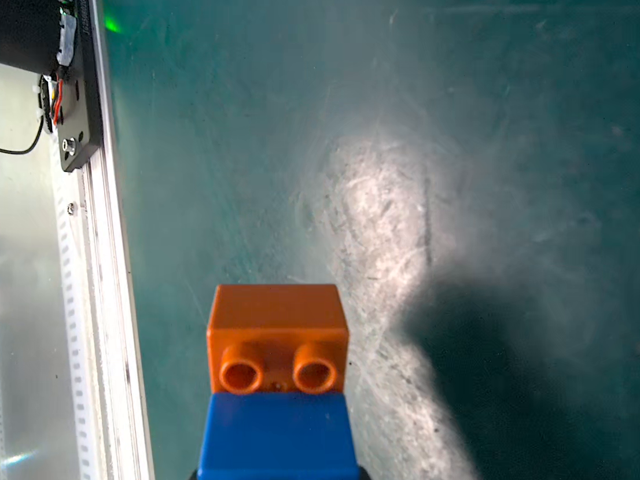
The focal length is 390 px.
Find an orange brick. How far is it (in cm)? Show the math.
Position in the image: (279, 336)
Opposite edges: (207, 339), (348, 339)
Apparent size = 348 − 207 = 141 px
Real size ≈ 3.1 cm
Distance from the camera = focal length × real size ÷ apparent size = 390 × 3.1 ÷ 141 = 8.6 cm
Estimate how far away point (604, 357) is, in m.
0.090
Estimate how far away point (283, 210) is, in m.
0.161
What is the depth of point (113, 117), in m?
0.274
